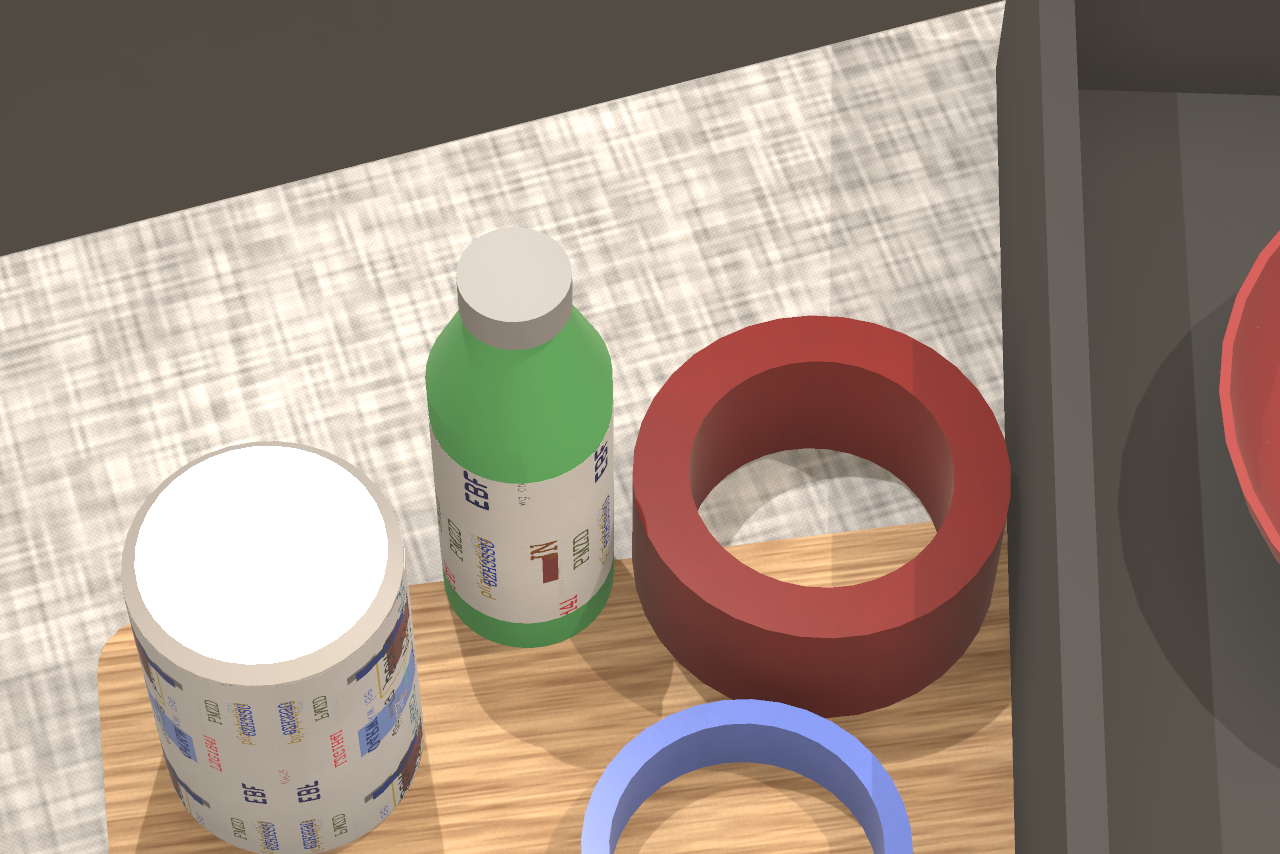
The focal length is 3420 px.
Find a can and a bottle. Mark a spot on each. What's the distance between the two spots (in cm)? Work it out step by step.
Can: pixel (277, 645), depth: about 87.6 cm
Bottle: pixel (522, 446), depth: about 90.8 cm
Offset across the image: about 8.0 cm
Depth offset = 90.8 - 87.6 = 3.2 cm
Distance = sqrt(offset across the image^2 + depth offset^2) = sqrt(8.0^2 + 3.2^2) = 8.6 cm
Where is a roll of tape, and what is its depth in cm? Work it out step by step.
Pixel: (840, 410)
Edges: (780, 702), (850, 318)
Apparent size = sqrt((850 - 780)^2 + (702 - 318)^2) = 390 px
Actual size: about 11.6 cm
Depth = focal length * actual size / apparent size = 3420 * 11.6 / 390 = 101.7 cm
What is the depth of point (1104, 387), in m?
1.046
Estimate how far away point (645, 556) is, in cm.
97.8
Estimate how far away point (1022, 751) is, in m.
0.954
